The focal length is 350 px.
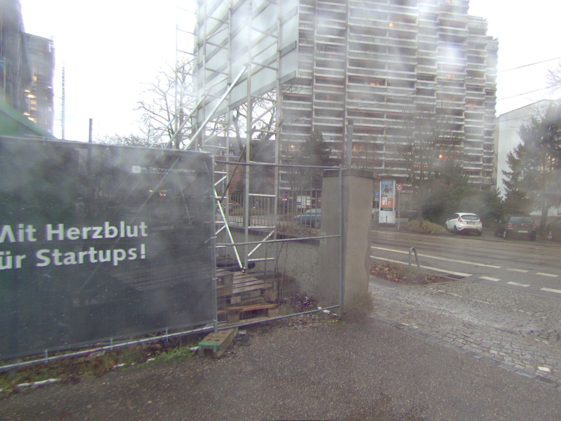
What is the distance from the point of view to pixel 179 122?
676 cm

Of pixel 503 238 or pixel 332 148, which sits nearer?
pixel 503 238

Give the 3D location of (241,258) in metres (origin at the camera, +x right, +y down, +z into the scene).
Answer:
(-0.80, 0.97, 7.27)

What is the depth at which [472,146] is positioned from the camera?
2707 inches

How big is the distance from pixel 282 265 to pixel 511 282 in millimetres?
5884

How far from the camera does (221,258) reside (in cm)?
724

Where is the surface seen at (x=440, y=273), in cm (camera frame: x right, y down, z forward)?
(417, 156, 874)

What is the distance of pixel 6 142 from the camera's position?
5.13 meters

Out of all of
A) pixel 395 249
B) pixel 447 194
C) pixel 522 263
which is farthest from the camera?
pixel 447 194

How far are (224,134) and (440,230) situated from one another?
1948cm

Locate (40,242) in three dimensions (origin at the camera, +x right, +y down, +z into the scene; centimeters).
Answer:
(-203, 26, 307)

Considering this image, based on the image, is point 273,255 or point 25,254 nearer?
point 25,254

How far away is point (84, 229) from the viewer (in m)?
3.20

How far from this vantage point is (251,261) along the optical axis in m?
6.13

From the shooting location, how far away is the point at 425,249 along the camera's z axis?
12808mm

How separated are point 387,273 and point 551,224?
1690cm

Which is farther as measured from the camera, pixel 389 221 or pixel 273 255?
pixel 389 221

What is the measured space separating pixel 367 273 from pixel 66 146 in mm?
7961

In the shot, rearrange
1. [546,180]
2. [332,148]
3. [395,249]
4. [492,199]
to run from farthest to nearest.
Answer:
1. [332,148]
2. [492,199]
3. [546,180]
4. [395,249]

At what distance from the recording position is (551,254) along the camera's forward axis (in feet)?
38.4

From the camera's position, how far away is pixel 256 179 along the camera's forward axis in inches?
2594

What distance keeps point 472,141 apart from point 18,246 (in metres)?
81.5

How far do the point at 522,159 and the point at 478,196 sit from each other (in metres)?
5.99
